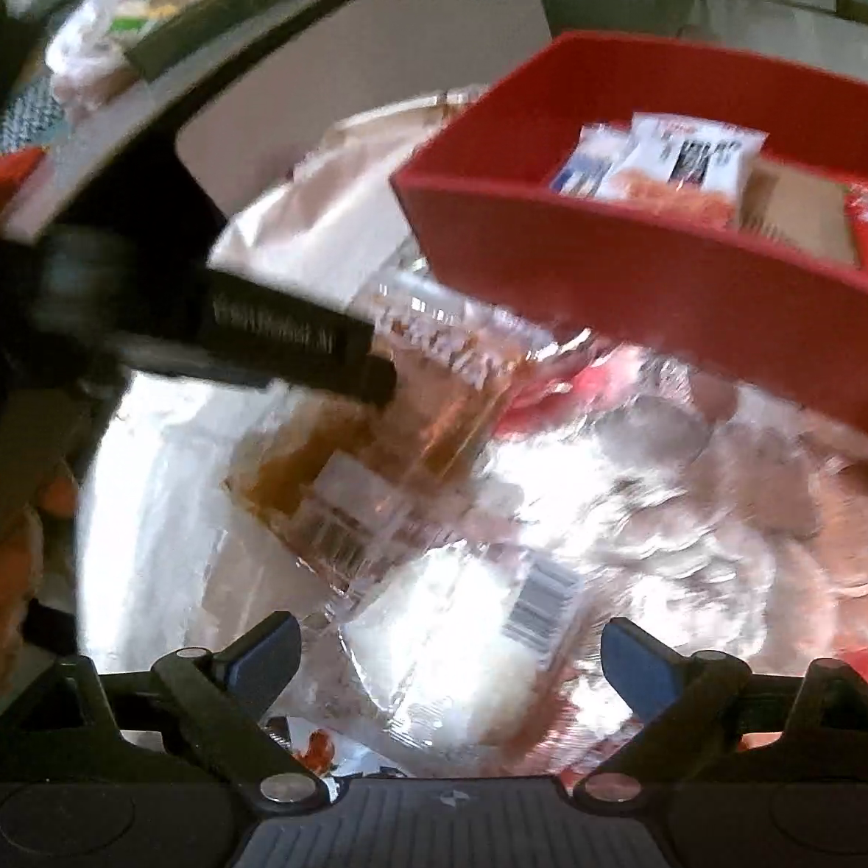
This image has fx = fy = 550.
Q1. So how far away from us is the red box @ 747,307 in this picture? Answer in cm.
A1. 15.2 cm.

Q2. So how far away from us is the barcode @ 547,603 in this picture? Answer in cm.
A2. 18.0 cm.

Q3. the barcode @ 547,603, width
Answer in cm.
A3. 2.0 cm.

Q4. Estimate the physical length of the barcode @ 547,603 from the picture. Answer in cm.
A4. 2.9 cm.

